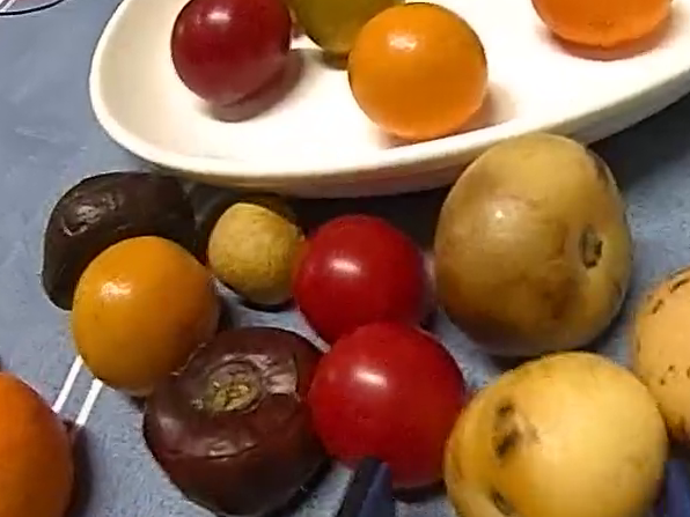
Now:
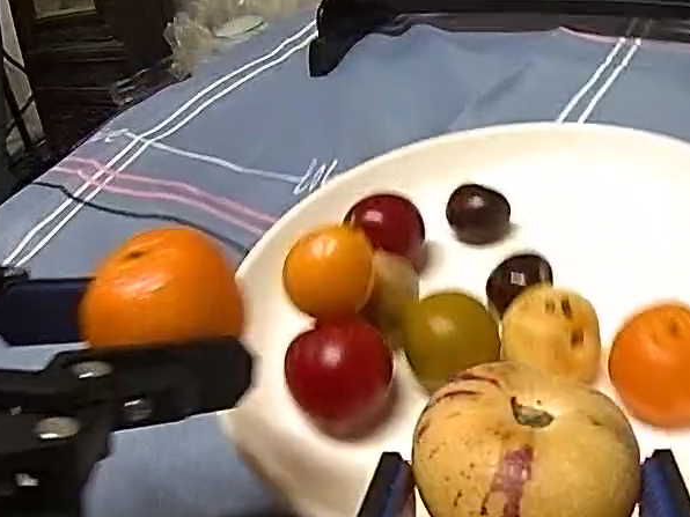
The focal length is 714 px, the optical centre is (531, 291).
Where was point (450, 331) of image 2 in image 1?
out of view
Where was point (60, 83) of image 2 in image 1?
out of view
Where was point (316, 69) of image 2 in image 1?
out of view
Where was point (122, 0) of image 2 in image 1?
out of view
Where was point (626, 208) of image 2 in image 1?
out of view
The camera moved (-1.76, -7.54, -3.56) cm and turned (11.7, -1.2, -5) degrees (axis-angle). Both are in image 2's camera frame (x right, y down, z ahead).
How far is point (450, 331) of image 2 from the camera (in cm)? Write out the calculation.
Same point in image 1: out of view, so can't triangulate
Depth by eye ≈ 25.8 cm
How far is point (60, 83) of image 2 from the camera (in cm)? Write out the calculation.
Same point in image 1: out of view, so can't triangulate
Depth by eye ≈ 154.8 cm
